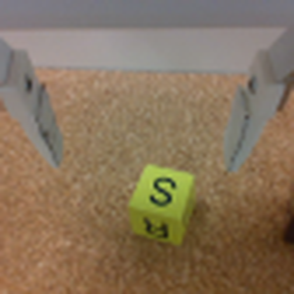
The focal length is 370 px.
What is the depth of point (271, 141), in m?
0.296
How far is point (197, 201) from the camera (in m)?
0.262
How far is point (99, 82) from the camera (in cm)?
35.6
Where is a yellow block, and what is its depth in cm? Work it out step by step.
Position in the image: (162, 204)
Edges: (154, 235), (170, 170)
Size in pixels = √((170 − 154)² + (235 − 170)²) = 67 px
Physical size ≈ 4.2 cm
Depth = focal length × physical size / size in pixels = 370 × 4.2 / 67 = 23.2 cm
